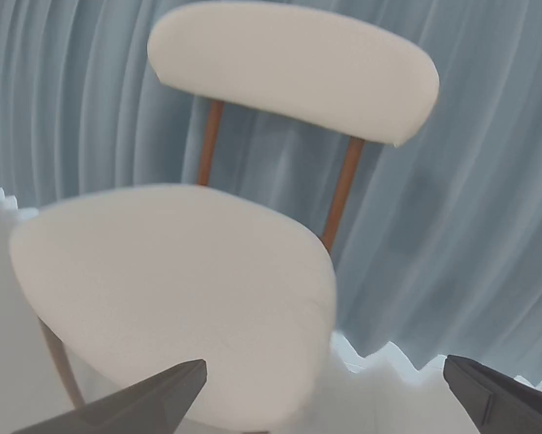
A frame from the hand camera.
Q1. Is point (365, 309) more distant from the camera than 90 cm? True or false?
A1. false

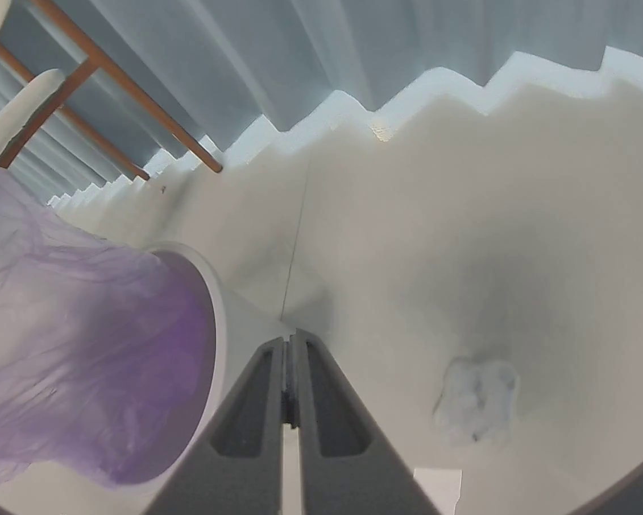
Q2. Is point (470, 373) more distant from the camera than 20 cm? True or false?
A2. true

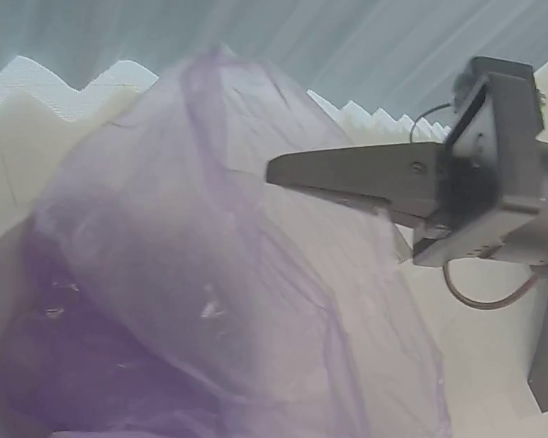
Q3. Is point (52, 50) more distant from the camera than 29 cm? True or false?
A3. true

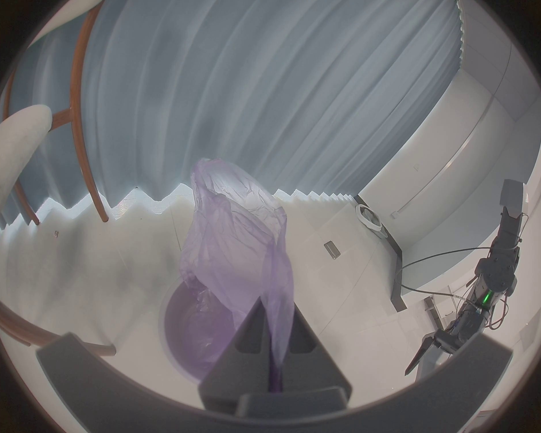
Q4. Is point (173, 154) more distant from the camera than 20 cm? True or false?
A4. true

